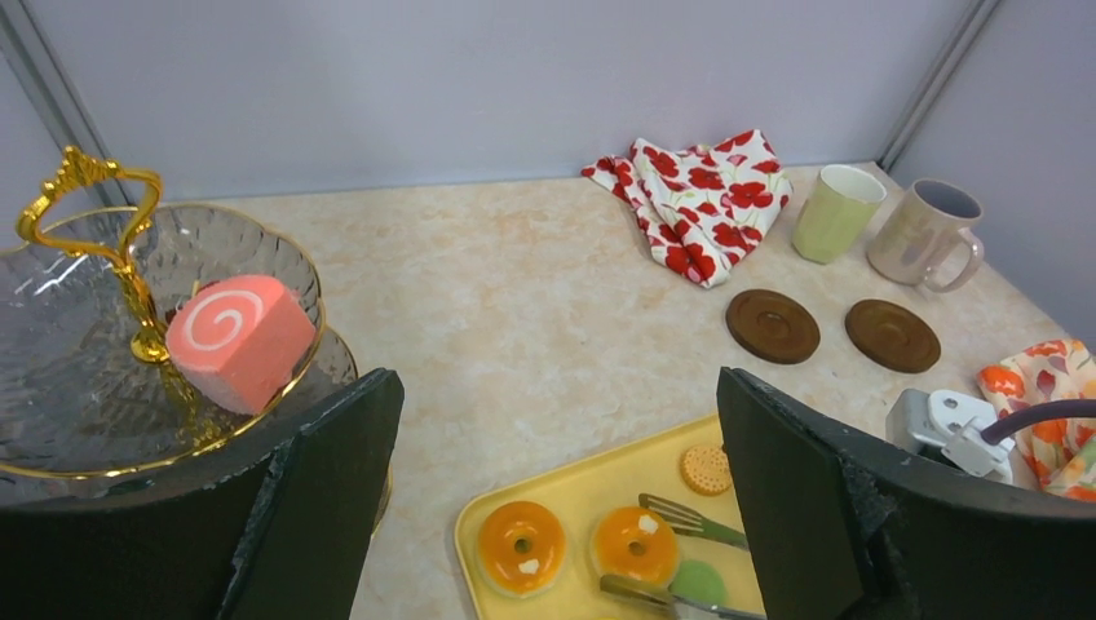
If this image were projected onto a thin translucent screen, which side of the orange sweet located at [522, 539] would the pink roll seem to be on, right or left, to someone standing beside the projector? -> left
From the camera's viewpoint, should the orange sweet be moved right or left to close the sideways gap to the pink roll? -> left
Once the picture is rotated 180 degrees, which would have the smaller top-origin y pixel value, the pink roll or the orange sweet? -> the orange sweet
